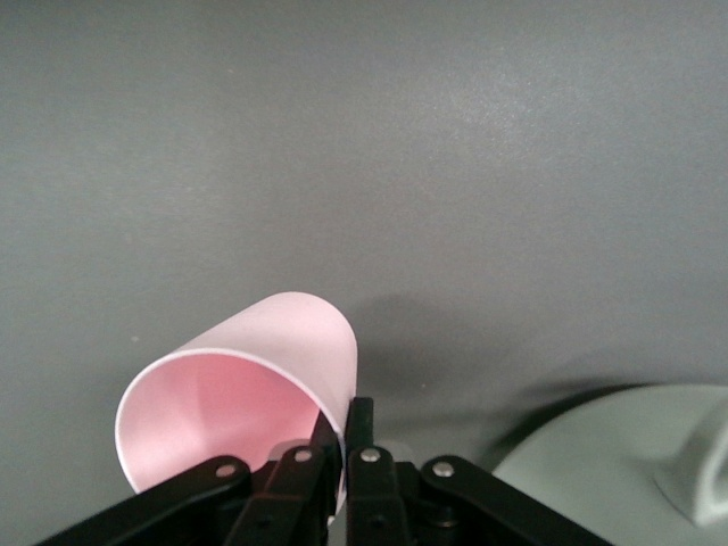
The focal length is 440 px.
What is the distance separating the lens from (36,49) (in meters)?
0.262

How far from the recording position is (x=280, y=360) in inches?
5.25

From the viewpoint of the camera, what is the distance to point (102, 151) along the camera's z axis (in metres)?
0.264

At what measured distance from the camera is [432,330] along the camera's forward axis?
0.256 metres

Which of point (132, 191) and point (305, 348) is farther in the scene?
point (132, 191)

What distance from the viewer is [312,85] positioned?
9.87 inches

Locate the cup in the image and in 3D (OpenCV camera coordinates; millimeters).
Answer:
(245, 397), at (-56, 57, 203)

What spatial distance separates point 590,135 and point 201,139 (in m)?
0.221

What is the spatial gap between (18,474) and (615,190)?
1.339 feet

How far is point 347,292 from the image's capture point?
0.258 metres

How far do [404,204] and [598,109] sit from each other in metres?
0.118

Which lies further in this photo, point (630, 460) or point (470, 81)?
point (470, 81)

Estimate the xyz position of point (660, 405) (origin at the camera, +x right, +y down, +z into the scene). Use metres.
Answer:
(0.132, 0.059, 0.195)

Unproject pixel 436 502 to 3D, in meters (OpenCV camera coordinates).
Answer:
(0.017, 0.055, 0.105)

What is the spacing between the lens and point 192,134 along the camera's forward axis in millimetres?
258

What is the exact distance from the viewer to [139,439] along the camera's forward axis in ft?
0.478

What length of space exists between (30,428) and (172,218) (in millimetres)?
168

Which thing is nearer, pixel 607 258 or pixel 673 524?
pixel 673 524
